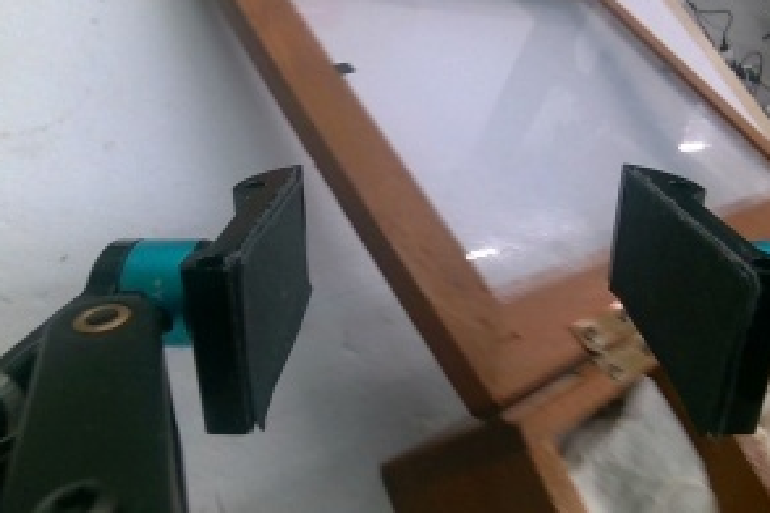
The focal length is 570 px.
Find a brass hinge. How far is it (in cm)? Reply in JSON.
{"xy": [608, 338], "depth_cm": 12.9}
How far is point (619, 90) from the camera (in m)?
0.291
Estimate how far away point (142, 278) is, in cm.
8.0
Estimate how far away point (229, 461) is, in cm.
12.0
